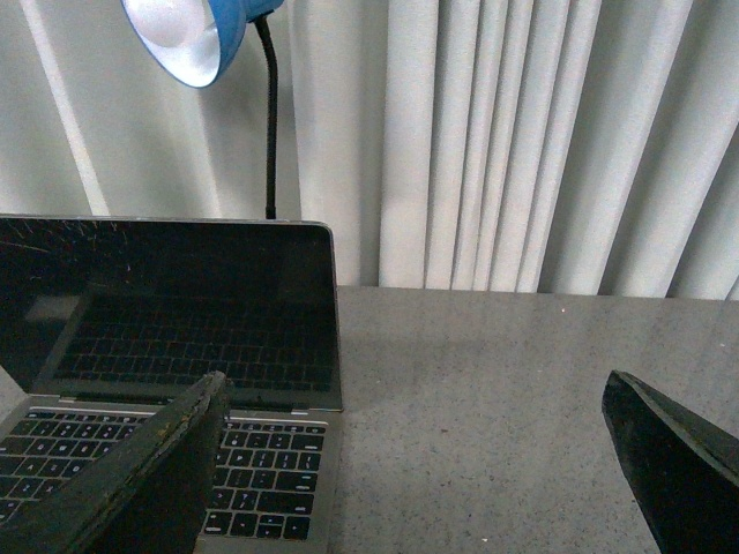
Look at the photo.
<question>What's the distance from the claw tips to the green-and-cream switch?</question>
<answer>green-and-cream switch not visible</answer>
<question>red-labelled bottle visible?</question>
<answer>no</answer>
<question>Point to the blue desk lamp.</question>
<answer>(191, 35)</answer>
